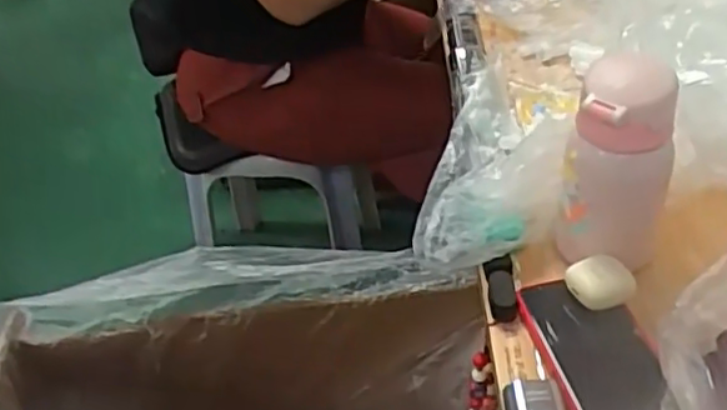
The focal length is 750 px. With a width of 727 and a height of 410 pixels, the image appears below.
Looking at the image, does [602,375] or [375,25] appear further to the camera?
[375,25]

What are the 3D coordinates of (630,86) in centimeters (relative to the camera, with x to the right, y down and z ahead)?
(18.5, -8.2, 51.0)

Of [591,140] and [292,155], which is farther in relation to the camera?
[292,155]

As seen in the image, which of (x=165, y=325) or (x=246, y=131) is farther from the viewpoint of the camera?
(x=246, y=131)

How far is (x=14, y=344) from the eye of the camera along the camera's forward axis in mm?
747

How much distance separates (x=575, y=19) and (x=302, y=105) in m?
0.437

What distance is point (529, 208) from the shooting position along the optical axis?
0.612 metres

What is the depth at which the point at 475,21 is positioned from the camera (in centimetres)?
90.8

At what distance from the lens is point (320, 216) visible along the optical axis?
1.763 m

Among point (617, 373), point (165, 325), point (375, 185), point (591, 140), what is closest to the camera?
point (591, 140)

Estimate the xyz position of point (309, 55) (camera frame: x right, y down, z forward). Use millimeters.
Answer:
(-78, -215, 1079)

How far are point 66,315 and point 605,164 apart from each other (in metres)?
0.547

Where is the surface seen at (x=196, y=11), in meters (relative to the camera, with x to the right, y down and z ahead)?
(-0.237, -0.275, 1.069)

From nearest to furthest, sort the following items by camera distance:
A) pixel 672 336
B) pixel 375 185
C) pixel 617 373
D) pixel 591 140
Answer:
pixel 672 336 → pixel 591 140 → pixel 617 373 → pixel 375 185

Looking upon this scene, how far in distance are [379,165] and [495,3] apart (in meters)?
0.344

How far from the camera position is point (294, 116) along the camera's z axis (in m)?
1.127

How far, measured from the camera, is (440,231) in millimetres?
619

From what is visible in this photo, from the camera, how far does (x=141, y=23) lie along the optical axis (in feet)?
3.860

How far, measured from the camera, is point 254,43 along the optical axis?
1061 mm

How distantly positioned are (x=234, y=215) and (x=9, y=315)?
101.4 centimetres

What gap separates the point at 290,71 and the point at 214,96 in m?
0.123

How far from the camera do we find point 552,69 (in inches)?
33.41

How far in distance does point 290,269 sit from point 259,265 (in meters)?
0.033
